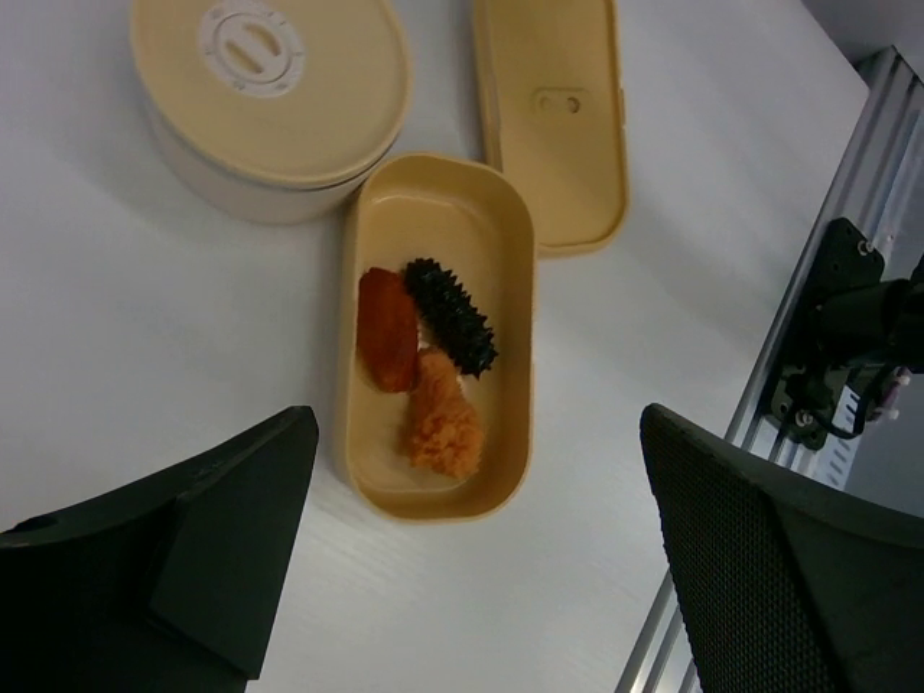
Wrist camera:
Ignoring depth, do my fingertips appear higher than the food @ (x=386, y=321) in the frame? No.
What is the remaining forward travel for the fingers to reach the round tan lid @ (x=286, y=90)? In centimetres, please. Around 15.3 cm to go.
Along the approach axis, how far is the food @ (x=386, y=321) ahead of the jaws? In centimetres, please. Looks like 12.0 cm.
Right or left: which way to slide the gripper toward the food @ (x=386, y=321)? Left, I think.
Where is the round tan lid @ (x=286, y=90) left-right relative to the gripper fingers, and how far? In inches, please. My estimate is 3.1 in left.
